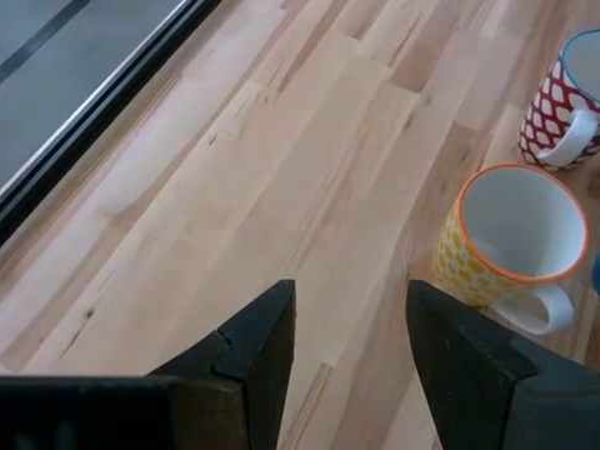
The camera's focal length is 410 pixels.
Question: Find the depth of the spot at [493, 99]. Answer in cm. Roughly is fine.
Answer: It's about 43 cm away.

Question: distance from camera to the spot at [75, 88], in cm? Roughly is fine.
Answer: It's 158 cm away.

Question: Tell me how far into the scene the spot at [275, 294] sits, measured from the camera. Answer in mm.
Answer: 95 mm from the camera.

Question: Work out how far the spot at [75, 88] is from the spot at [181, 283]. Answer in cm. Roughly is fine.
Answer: Around 155 cm, point to point.

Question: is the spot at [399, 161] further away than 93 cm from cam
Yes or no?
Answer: no

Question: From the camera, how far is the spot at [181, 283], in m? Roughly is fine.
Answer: The spot at [181, 283] sits about 0.36 m away.

